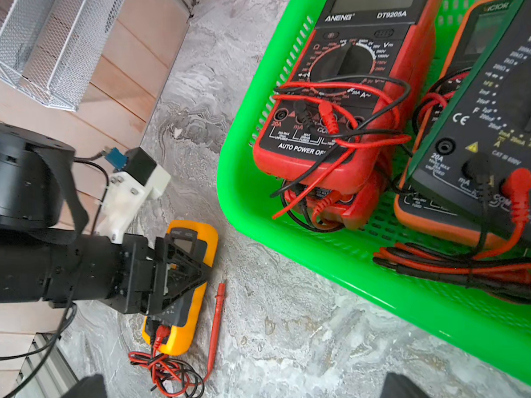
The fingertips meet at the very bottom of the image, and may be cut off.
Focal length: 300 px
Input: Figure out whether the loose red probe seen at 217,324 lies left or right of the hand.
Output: left
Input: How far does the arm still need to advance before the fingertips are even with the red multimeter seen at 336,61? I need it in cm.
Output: about 18.4 centimeters
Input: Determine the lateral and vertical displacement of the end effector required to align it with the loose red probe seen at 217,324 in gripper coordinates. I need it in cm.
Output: left 3.4 centimeters, down 15.9 centimeters
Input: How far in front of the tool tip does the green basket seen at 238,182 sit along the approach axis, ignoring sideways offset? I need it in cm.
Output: about 18.3 centimeters
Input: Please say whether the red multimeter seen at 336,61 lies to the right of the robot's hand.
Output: yes
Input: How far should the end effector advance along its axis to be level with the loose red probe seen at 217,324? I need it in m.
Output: about 0.192 meters
